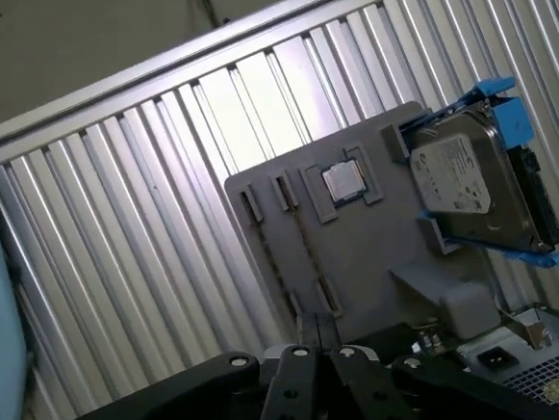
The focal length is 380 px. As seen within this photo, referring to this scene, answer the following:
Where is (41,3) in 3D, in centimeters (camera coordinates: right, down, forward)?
(-66.5, -57.8, 106.4)

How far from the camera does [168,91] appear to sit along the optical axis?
14.49 inches

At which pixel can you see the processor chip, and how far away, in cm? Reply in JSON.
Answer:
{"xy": [343, 180], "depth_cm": 35.2}

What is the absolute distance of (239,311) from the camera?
378mm

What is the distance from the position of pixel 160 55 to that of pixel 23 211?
0.662ft

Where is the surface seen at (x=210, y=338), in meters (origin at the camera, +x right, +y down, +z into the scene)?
(-0.068, 0.127, 0.378)

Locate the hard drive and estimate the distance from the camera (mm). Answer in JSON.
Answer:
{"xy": [466, 182], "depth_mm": 268}

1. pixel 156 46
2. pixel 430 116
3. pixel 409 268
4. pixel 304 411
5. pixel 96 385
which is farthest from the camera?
pixel 156 46

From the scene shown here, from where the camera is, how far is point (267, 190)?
0.362m

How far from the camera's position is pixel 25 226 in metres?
0.374

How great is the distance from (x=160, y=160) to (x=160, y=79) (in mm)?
77

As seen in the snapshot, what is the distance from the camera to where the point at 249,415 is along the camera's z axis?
10.4 centimetres

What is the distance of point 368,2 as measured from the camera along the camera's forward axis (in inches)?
14.28

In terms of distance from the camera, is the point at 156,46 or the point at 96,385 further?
the point at 156,46

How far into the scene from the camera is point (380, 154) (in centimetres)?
36.2

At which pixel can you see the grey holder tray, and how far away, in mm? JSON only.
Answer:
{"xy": [365, 259], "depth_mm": 367}

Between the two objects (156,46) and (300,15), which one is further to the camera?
(156,46)

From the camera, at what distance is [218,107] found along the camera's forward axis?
0.368 meters

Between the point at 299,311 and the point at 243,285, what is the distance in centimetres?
6.2

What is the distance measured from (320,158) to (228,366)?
278mm
